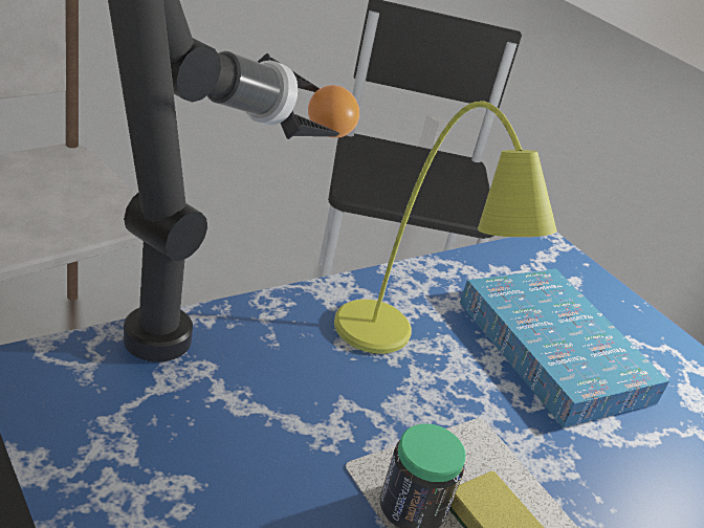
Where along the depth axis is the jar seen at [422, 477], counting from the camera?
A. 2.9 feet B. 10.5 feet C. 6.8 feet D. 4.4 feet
A.
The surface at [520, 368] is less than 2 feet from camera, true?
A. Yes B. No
B.
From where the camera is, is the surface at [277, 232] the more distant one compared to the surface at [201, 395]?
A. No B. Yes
B.
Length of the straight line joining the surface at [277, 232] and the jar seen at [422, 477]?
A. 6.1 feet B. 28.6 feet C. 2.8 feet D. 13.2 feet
A.
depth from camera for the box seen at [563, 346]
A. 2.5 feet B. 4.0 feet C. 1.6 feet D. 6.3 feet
B.
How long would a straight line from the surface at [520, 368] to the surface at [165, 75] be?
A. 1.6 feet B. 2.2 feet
B.
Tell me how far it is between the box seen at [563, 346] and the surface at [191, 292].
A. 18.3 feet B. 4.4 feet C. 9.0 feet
B.
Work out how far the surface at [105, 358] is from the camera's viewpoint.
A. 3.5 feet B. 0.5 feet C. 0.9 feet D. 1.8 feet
A.
